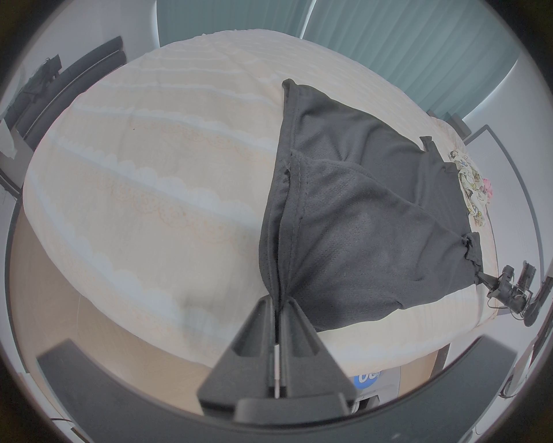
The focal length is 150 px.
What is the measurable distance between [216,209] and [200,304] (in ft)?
0.210

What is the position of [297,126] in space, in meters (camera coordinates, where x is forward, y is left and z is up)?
(0.141, -0.023, 0.101)

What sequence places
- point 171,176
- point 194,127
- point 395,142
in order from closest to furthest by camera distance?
point 171,176 < point 194,127 < point 395,142

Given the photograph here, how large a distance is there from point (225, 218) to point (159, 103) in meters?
0.189

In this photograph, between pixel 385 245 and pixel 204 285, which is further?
pixel 385 245

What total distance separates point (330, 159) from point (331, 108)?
0.106 m

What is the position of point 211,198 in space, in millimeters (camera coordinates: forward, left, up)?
(104, 47, 17)

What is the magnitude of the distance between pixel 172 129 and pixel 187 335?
0.178 m

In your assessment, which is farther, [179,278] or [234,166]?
[234,166]

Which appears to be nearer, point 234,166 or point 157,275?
point 157,275

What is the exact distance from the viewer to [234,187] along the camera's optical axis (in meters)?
0.111

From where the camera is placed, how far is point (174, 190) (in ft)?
0.324

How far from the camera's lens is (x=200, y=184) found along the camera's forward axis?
0.105m

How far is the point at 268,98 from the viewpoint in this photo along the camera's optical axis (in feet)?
0.541

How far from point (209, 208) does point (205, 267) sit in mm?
40

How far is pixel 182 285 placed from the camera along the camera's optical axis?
0.081 meters

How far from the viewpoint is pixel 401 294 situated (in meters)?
0.116

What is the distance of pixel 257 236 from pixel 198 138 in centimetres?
10.7

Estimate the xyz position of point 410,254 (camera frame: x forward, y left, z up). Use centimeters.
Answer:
(13.5, -15.8, -3.9)

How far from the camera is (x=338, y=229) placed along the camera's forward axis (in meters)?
0.120

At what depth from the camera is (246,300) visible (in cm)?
8.8

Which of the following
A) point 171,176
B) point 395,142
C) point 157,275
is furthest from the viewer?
point 395,142

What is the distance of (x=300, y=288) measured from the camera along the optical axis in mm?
107
